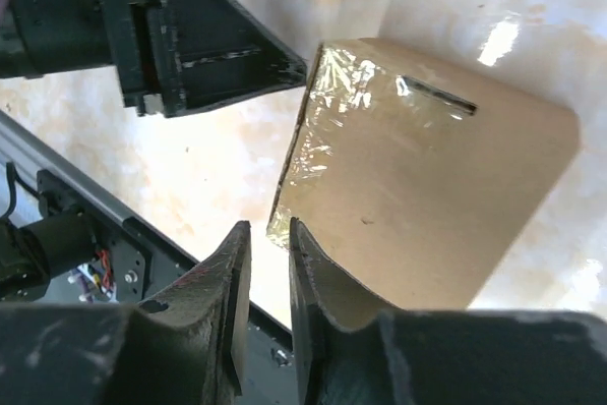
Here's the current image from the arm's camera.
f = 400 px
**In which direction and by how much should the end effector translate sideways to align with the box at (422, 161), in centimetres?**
6.0 cm right

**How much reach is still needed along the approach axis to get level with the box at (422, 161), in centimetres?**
2.6 cm

